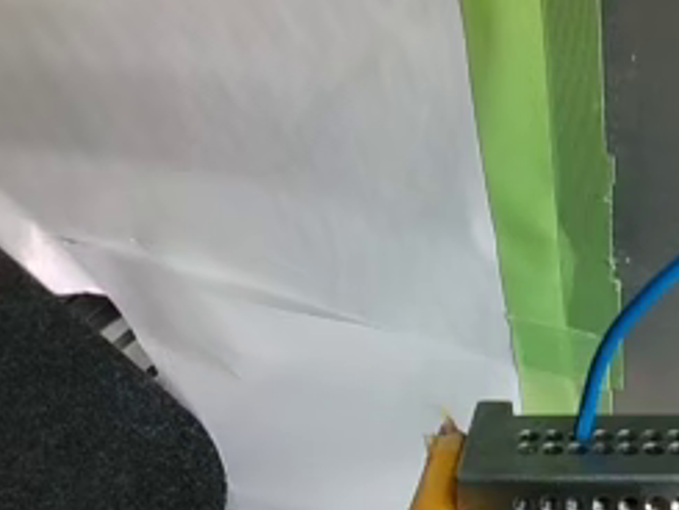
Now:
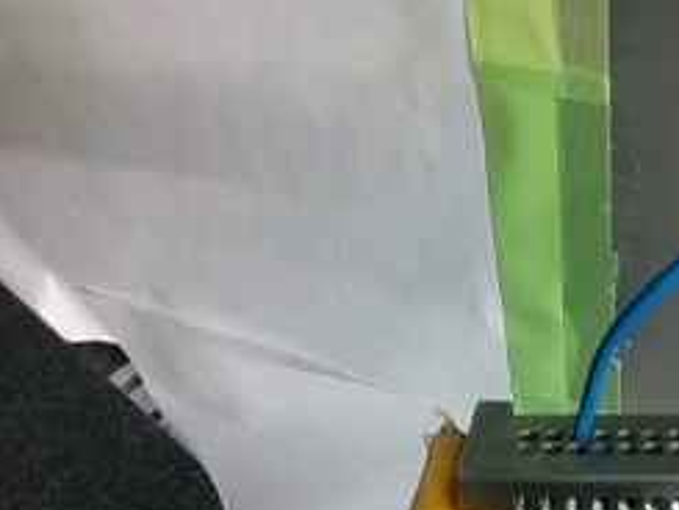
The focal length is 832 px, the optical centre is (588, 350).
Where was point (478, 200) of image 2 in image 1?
[462, 109]
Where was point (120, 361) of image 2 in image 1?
[111, 316]
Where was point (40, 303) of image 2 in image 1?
[25, 255]
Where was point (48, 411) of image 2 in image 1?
[38, 366]
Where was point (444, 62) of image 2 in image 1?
out of view
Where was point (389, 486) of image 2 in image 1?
[387, 433]
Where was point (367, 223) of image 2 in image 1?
[348, 143]
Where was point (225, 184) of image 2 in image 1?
[200, 110]
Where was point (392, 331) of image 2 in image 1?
[380, 263]
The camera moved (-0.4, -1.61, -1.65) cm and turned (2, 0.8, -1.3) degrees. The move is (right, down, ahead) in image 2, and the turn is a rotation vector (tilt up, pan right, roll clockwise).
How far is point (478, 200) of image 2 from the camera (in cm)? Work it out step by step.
Same point in image 1: (462, 109)
Lens distortion: small
Corrected for the turn = (462, 109) rotated by (-2, -0.8, 1.3) degrees = (456, 137)
Parallax in y = 137 − 200 = -63 px
Pixels from centre = 137 − 350 = -213 px
Depth = (focal length × move down − pixels from centre × move ahead) ÷ parallax = (832 × (-1.61) − (-213) × (-1.65)) ÷ (-63) = (-1339.52 − 351.45) ÷ (-63) = -1690.97 ÷ (-63) = 26.8 cm
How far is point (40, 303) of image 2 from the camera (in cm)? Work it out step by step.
Same point in image 1: (25, 255)
Lens distortion: small
Corrected for the turn = (25, 255) rotated by (-2, -0.8, 1.3) degrees = (12, 271)
Parallax in y = 271 − 303 = -32 px
Pixels from centre = 271 − 350 = -79 px
Depth = (focal length × move down − pixels from centre × move ahead) ÷ parallax = (832 × (-1.61) − (-79) × (-1.65)) ÷ (-32) = (-1339.52 − 130.35) ÷ (-32) = -1469.87 ÷ (-32) = 45.9 cm
